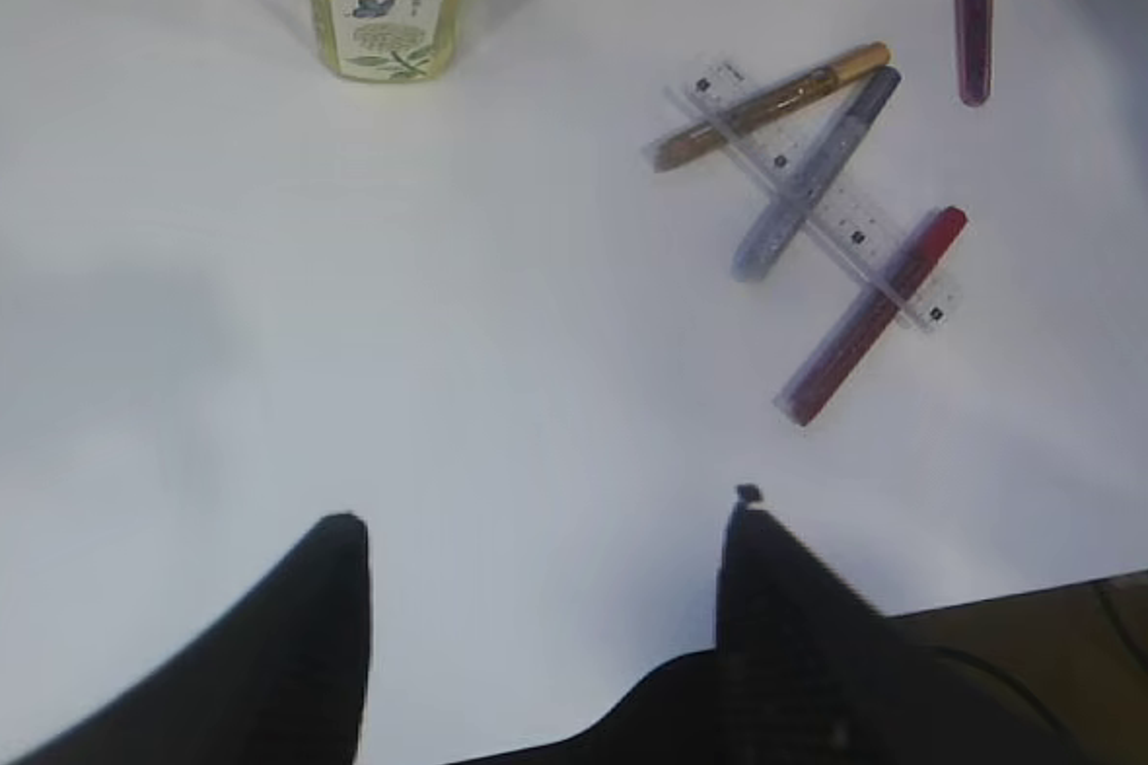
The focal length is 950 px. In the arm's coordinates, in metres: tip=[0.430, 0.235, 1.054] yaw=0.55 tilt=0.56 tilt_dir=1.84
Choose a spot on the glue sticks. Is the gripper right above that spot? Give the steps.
Glue sticks: pixel (818, 185)
Going straight down, the gripper lands at: (418, 517)
Offset right in the image ≈ 0.183 m
Offset up in the image ≈ 0.153 m
Image right, in the arm's axes = (cos(yaw), sin(yaw)) = (cos(0.55), sin(0.55)) = (0.853, 0.523)
Image up, in the arm's axes = (-sin(yaw), cos(yaw)) = (-0.523, 0.853)
Move = offset right * image right + offset up * image up = 0.183 * (0.853, 0.523) + 0.153 * (-0.523, 0.853) = (0.076, 0.226) m
Target = tip + move = (0.430, 0.235) + (0.076, 0.226) = (0.506, 0.461) m
Length of the move = sqrt(0.076^2 + 0.226^2) = 0.238 m
Lined up (within 0.02 m)? 0.238 >= 0.02, so no
